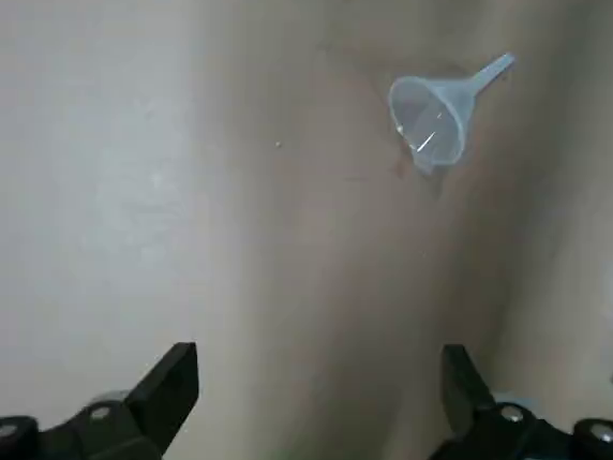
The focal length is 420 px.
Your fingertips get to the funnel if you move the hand 90 mm to the right, 121 mm up and 275 mm forward.
